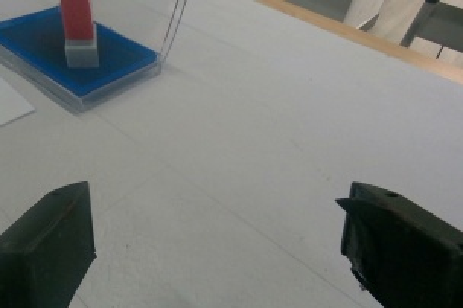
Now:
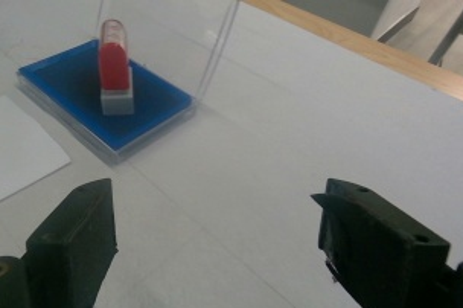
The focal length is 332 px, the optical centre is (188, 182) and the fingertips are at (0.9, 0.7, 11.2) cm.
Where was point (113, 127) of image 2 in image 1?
[78, 76]
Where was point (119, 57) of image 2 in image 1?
[83, 9]
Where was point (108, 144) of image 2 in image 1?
[73, 91]
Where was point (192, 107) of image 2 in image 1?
[158, 63]
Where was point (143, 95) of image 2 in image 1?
[108, 51]
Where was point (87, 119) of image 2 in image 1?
[51, 70]
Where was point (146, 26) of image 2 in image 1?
out of view
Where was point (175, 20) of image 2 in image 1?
out of view
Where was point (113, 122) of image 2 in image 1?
[78, 73]
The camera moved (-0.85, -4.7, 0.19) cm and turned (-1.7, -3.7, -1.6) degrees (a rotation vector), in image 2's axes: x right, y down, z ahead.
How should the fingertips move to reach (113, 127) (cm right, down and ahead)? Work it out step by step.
Match in image 1: (78, 76)
Lens distortion: small
Corrected for the turn = (78, 76) rotated by (1.7, 3.7, 1.6) degrees = (103, 64)
Shift in y = 64 - 127 = -63 px
Pixels from centre = 64 - 182 = -118 px
Depth = (focal length * move down - pixels from centre * move ahead) / shift = (332 * (-4.7) - (-118) * 0.19) / (-63) = (-1560.4 - (-22.42)) / (-63) = -1537.98 / (-63) = 24.4 cm
Right of the camera = (x - centre x) * depth / focal length = (113 - 188) * 24.4 / 332 = -5.5 cm
Down from the camera = (y - centre y) * depth / focal length = (127 - 182) * 24.4 / 332 = -4.0 cm
Offset = (right, down, depth) - fingertips = (-5.5, -4.0, 24.4) - (0.9, 0.7, 11.2) = (-6.4, -4.7, 13.2) cm
Between the fingers? no
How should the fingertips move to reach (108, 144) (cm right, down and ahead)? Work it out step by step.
Match in image 1: (73, 91)
Lens distortion: small
Corrected for the turn = (73, 91) rotated by (1.7, 3.7, 1.6) degrees = (98, 79)
Shift in y = 79 - 144 = -65 px
Pixels from centre = 79 - 182 = -103 px
Depth = (focal length * move down - pixels from centre * move ahead) / shift = (332 * (-4.7) - (-103) * 0.19) / (-65) = (-1560.4 - (-19.57)) / (-65) = -1540.83 / (-65) = 23.7 cm
Right of the camera = (x - centre x) * depth / focal length = (108 - 188) * 23.7 / 332 = -5.7 cm
Down from the camera = (y - centre y) * depth / focal length = (144 - 182) * 23.7 / 332 = -2.7 cm
Offset = (right, down, depth) - fingertips = (-5.7, -2.7, 23.7) - (0.9, 0.7, 11.2) = (-6.6, -3.4, 12.5) cm
Between the fingers? no
